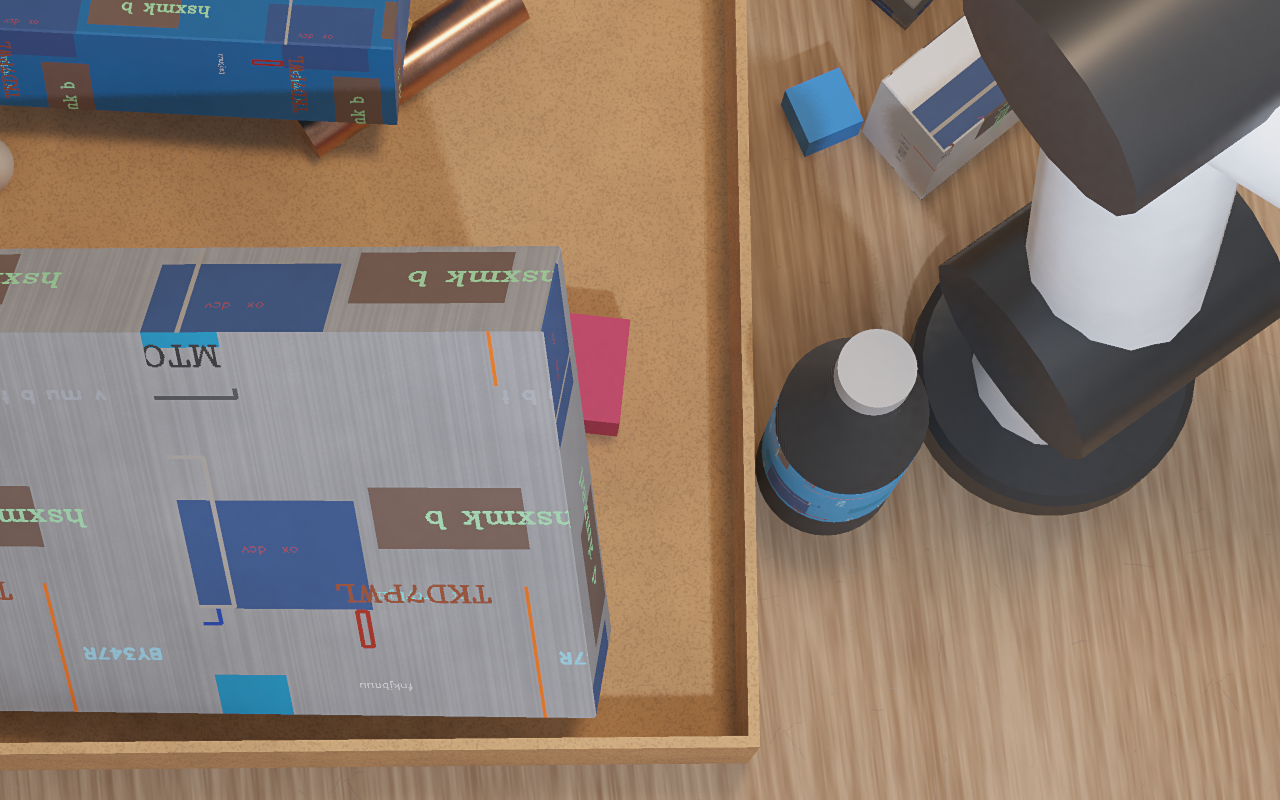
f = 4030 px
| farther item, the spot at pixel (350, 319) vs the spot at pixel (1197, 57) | spot at pixel (350, 319) |
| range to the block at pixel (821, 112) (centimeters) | 174 |
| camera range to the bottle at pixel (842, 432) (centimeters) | 156 |
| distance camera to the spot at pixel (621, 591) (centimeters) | 172 |
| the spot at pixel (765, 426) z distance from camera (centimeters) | 174 |
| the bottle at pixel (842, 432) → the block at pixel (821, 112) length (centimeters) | 22 |
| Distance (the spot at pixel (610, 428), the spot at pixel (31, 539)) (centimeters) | 26 |
